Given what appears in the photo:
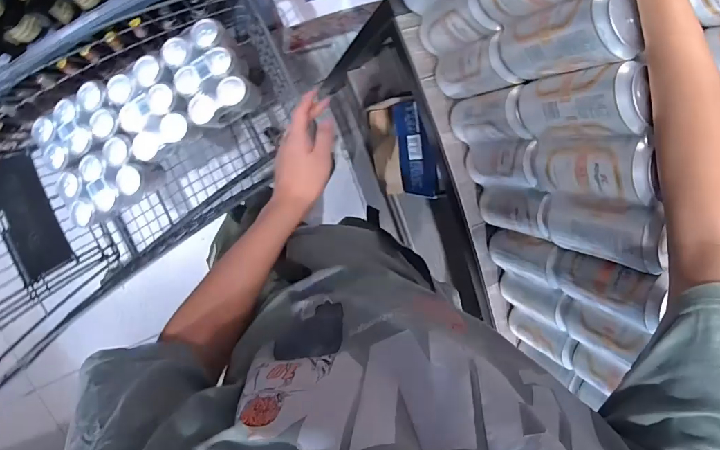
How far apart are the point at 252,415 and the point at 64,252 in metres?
0.733

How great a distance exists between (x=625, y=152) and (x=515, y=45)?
0.163 meters

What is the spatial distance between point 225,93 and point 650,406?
77.1 centimetres

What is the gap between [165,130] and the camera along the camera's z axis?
29.12 inches

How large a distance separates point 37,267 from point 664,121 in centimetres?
93.7

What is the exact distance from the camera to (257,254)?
18.60 inches

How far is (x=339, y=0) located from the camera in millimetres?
1002

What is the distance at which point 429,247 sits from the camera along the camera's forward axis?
100.6cm

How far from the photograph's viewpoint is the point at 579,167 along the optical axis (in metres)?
0.367

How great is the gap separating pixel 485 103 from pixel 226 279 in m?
0.372

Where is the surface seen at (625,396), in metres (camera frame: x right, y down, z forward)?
(0.193, 0.119, 0.243)

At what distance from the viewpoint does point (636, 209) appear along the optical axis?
1.056ft

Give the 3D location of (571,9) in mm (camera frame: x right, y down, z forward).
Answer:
(178, -188, 295)

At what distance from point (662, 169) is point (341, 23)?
1.068 meters

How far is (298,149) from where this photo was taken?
0.494m

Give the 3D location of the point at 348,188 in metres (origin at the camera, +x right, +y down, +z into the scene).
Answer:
(-0.039, -0.123, 1.427)

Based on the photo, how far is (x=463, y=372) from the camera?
0.831ft

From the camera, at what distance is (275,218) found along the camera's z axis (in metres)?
0.491
